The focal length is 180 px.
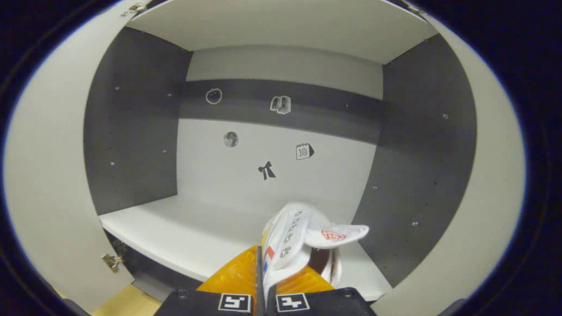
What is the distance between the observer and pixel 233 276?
0.233 ft

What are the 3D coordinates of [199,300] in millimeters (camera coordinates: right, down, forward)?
(-31, 63, 41)

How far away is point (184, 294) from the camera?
43 millimetres

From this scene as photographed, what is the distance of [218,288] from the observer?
0.057 meters

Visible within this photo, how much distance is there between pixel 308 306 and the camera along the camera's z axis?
4.3cm

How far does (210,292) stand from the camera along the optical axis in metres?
0.047

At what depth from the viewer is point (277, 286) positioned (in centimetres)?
6.6

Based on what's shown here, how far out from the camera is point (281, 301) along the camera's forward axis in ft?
0.151

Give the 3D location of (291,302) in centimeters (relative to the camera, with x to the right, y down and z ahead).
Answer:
(0.7, 6.2, 4.5)

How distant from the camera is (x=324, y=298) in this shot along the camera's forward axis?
47 mm

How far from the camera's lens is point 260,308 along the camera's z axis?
45 mm
